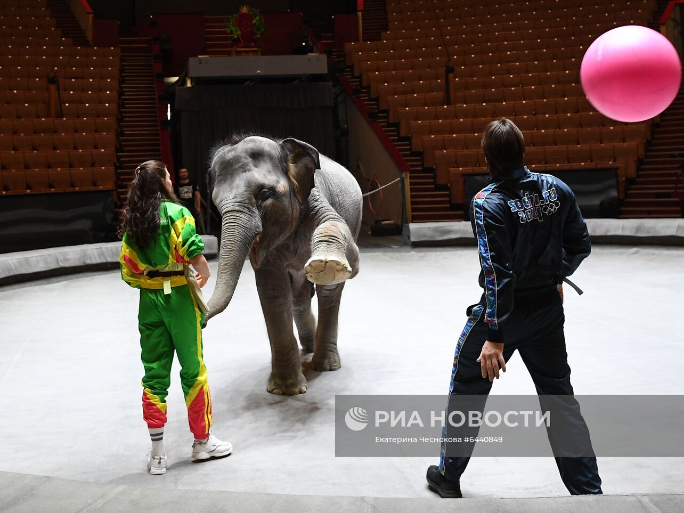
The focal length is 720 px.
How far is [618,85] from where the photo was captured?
175 inches

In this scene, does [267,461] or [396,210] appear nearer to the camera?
[267,461]

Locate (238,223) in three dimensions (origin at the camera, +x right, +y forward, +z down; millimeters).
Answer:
(-498, 3482, -159)

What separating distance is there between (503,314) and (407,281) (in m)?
5.70

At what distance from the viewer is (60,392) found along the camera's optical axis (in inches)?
170

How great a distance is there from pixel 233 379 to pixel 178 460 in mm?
1295

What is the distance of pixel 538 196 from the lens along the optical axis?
97.2 inches

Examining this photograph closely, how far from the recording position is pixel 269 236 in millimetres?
3766

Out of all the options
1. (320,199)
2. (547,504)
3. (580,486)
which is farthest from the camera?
(320,199)

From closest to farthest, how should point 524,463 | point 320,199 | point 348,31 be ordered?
point 524,463
point 320,199
point 348,31

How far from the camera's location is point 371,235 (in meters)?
13.2

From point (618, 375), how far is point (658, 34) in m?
2.17

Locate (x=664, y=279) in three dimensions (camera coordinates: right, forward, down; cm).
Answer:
(326, 733, 23)

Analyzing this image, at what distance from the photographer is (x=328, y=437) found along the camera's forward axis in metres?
3.43

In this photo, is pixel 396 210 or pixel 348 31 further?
pixel 348 31

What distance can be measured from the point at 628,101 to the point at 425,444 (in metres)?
2.61

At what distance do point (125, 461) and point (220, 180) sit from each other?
143 centimetres

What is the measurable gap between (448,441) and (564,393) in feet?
1.45

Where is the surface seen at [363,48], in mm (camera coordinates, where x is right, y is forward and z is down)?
(482, 16162, -4659)

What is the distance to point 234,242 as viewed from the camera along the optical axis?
11.3 feet

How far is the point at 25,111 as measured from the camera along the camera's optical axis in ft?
42.5

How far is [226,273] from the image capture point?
11.0 ft

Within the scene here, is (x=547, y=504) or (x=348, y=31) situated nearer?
(x=547, y=504)
